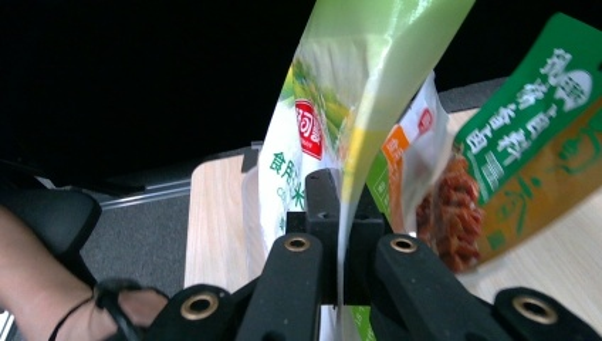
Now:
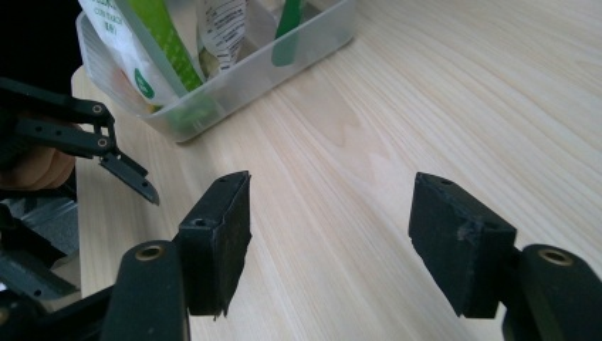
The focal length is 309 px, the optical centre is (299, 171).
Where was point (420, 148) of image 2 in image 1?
out of view
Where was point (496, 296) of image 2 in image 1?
on the gripper
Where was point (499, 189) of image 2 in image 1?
out of view
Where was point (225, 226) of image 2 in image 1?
on the gripper
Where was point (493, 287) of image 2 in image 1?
on the gripper
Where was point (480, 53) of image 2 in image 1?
out of view
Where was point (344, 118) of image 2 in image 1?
out of view
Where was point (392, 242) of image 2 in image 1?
out of view
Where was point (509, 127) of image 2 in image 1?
out of view
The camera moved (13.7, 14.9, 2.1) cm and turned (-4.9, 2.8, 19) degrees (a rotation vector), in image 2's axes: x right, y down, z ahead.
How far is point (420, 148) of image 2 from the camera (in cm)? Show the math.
Same point in image 1: out of view, so can't triangulate
Depth by eye ~ 22.9 cm
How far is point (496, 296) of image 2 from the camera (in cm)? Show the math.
Same point in image 1: it moves with the camera, so can't triangulate
Depth by eye ~ 7.3 cm
